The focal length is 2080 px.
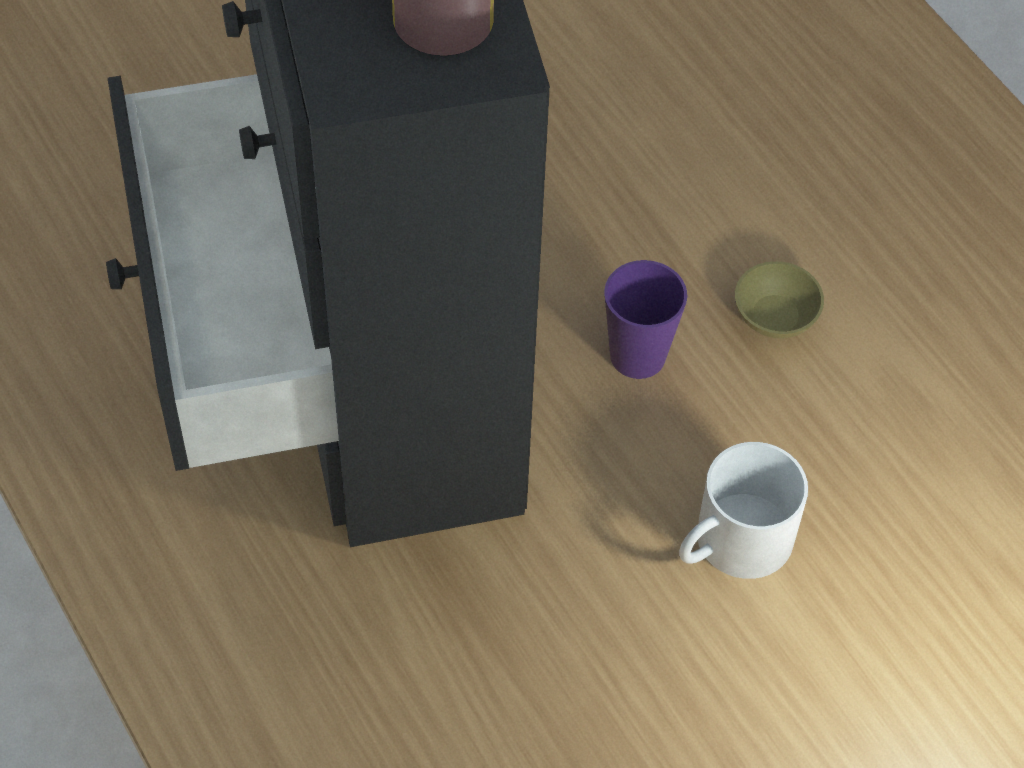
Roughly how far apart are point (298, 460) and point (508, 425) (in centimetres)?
26.2

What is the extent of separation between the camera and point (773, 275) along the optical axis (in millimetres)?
2073

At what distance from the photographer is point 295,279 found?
6.181 feet

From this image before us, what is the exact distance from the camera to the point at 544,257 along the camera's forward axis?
6.897 feet

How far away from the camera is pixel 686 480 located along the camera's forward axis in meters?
1.96

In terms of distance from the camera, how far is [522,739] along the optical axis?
1816mm

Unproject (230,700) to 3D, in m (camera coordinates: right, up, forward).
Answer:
(-0.248, -0.279, 1.830)

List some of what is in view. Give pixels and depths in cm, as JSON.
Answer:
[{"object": "cup", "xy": [643, 304], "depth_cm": 201.7}, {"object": "mug", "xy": [749, 499], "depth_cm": 194.8}]

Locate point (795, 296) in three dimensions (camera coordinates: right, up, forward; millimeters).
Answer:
(283, 87, 2073)

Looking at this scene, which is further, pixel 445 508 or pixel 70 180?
pixel 70 180

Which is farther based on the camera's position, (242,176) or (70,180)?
(70,180)

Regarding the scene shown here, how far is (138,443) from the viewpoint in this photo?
6.471 ft

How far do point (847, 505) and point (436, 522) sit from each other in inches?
15.22

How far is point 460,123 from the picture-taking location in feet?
4.75

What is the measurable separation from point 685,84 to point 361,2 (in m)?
0.81

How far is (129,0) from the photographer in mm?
2282

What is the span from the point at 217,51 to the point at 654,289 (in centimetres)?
58.3

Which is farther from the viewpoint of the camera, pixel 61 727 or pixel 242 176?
pixel 61 727
